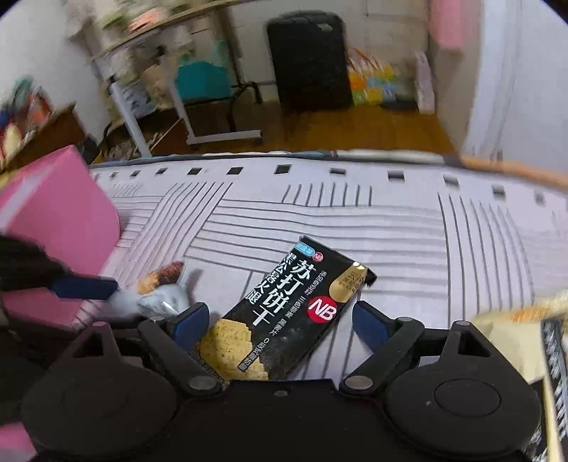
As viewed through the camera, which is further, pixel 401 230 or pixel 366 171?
pixel 366 171

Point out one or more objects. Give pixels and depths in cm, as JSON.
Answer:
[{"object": "black cracker pack", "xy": [284, 316], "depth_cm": 14.3}]

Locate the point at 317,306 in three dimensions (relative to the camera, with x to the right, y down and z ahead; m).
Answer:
(0.020, 0.033, 0.145)

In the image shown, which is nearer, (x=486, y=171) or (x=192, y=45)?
(x=486, y=171)

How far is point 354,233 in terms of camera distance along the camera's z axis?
18.5 centimetres

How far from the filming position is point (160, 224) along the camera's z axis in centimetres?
23.7

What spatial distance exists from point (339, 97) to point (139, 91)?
113.6cm

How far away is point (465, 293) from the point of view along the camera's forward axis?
0.136 metres

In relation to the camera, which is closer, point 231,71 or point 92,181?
point 92,181

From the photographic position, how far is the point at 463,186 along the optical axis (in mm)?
195

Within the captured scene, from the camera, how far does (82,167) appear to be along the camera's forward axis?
0.186 metres

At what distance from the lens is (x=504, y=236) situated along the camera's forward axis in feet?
0.501

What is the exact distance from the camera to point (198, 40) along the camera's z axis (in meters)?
1.199

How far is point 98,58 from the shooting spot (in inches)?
21.75

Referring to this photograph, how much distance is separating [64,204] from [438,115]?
61.26 inches

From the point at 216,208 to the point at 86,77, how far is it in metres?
1.860

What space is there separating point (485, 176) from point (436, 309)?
165mm

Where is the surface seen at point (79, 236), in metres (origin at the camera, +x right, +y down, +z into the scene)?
(-0.186, -0.010, 0.193)
